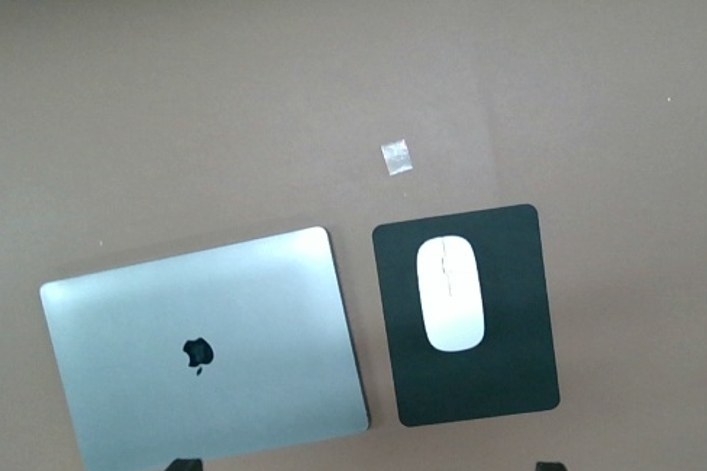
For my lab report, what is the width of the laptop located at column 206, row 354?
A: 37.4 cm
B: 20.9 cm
B: 20.9 cm
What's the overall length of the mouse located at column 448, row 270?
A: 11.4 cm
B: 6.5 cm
A: 11.4 cm
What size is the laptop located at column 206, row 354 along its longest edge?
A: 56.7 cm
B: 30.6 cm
B: 30.6 cm
